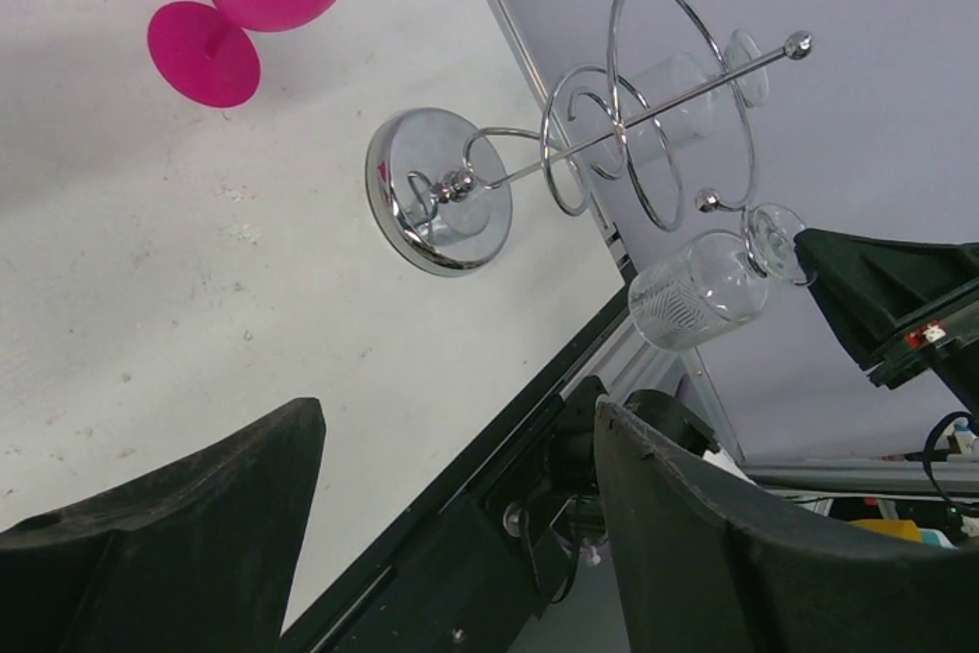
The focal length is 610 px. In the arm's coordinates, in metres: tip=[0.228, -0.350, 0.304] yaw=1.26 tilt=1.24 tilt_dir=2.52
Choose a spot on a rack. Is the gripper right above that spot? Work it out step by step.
Rack: pixel (445, 215)
Where the gripper would land: (154, 450)
Error right in the picture ~ 0.194 m
Error up in the picture ~ 0.205 m
Picture right, in the arm's axes = (cos(yaw), sin(yaw)) = (cos(1.26), sin(1.26)) = (0.306, 0.952)
Picture up, in the arm's axes = (-sin(yaw), cos(yaw)) = (-0.952, 0.306)
Move = error right * picture right + error up * picture up = 0.194 * (0.306, 0.952) + 0.205 * (-0.952, 0.306) = (-0.136, 0.247) m
Target = tip + move = (0.228, -0.350) + (-0.136, 0.247) = (0.092, -0.103) m
Distance to move = sqrt((-0.136)**2 + 0.247**2) = 0.282 m
Lined up (within 0.02 m)? 0.282 >= 0.02, so no
